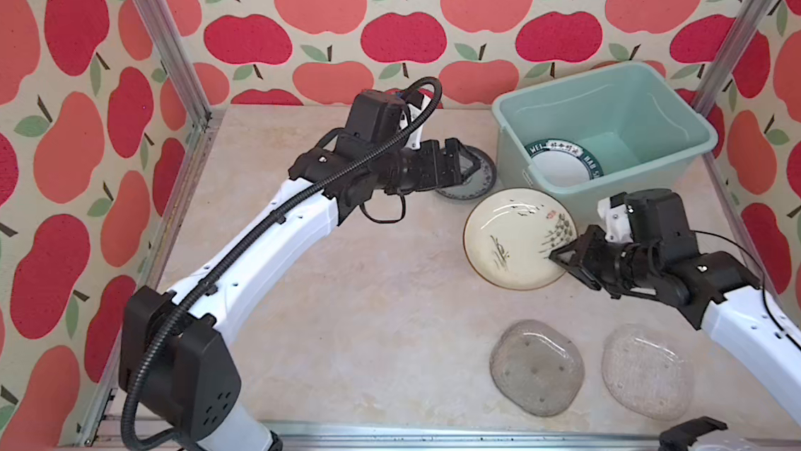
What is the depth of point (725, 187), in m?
1.157
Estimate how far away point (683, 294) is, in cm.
56.8
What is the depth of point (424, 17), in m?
1.092
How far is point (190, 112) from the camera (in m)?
1.233
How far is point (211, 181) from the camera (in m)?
1.122
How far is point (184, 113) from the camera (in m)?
1.232
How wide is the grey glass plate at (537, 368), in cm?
15.2
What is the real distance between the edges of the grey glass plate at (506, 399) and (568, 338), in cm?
14.6
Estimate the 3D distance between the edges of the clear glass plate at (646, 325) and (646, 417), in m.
0.148
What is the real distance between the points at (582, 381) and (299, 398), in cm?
45.7
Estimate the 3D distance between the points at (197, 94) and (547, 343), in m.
0.932
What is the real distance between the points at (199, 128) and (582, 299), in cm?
95.5
